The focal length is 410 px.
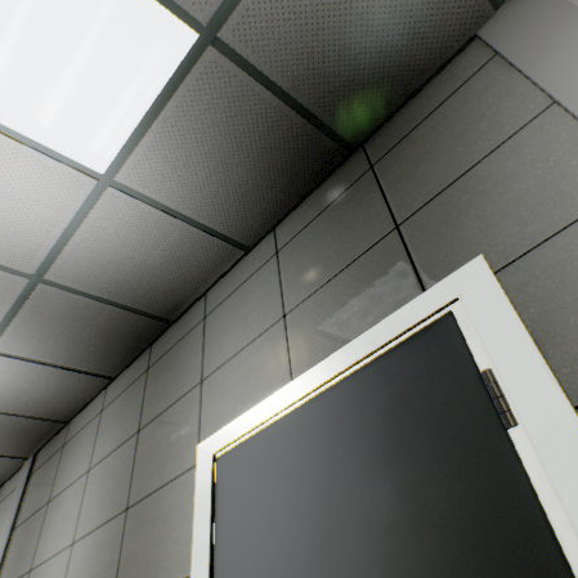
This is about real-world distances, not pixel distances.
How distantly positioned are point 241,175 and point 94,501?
265 cm

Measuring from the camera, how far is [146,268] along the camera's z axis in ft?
9.53

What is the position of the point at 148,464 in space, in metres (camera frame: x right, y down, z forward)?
(-0.89, 1.11, 2.91)

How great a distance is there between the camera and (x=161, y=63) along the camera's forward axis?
185 cm

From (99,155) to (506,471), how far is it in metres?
2.27

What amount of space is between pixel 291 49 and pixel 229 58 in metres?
0.30

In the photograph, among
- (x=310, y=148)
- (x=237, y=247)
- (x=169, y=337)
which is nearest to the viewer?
(x=310, y=148)

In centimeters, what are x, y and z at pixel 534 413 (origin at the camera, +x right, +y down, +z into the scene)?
(70, 35, 116)

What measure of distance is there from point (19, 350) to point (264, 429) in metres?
2.43

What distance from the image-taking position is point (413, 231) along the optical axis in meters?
1.77

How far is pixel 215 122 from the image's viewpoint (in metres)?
2.10

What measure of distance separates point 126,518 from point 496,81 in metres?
3.26

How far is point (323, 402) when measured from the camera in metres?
1.84

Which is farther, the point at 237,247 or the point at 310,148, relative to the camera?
the point at 237,247

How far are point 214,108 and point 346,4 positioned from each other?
81cm

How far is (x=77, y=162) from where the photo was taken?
224 centimetres

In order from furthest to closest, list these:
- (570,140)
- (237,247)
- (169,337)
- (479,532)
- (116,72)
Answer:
1. (169,337)
2. (237,247)
3. (116,72)
4. (570,140)
5. (479,532)

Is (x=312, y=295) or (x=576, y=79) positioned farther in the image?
(x=312, y=295)

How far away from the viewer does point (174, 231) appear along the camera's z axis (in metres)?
2.66

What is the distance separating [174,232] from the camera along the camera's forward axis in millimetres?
2672

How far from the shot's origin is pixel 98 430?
3.85 meters

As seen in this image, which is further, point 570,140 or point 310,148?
point 310,148

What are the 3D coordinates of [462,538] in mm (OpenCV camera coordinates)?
(501, 702, 1229)
